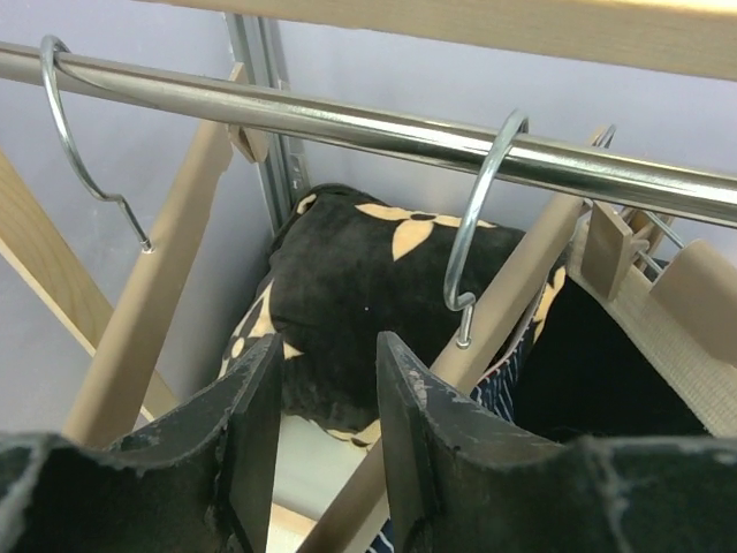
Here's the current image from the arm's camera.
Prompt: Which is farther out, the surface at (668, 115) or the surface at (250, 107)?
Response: surface at (668, 115)

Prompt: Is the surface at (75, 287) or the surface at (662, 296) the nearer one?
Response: surface at (662, 296)

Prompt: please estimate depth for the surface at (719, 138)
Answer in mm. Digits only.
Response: 470

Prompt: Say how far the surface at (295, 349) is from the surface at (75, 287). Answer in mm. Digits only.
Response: 283

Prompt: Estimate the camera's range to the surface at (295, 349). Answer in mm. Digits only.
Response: 513

